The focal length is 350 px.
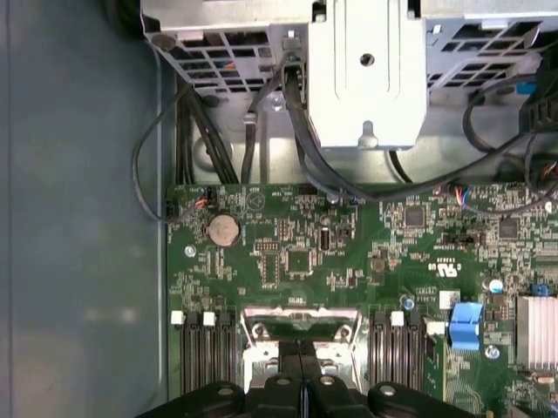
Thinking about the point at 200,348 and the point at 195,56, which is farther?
the point at 200,348

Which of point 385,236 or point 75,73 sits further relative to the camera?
point 385,236

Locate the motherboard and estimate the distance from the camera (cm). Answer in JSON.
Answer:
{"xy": [296, 234], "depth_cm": 22.6}

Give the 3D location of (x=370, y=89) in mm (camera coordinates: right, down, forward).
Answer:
(39, -51, 142)

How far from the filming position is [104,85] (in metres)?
0.167

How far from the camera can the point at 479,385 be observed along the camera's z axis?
0.714 ft

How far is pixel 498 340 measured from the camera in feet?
0.711

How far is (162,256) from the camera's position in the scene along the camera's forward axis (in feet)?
0.754

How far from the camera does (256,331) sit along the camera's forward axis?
225 mm

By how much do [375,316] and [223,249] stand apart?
10.6 centimetres

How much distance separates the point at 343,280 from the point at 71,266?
0.154 metres

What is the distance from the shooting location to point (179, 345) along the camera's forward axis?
23.0 cm

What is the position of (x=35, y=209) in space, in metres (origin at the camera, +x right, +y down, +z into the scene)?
(-0.088, -0.001, 0.125)

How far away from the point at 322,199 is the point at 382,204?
0.126 feet

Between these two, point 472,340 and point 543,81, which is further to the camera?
point 472,340

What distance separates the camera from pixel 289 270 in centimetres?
22.7

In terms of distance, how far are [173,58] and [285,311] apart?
16.3 cm

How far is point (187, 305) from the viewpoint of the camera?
23.2 centimetres
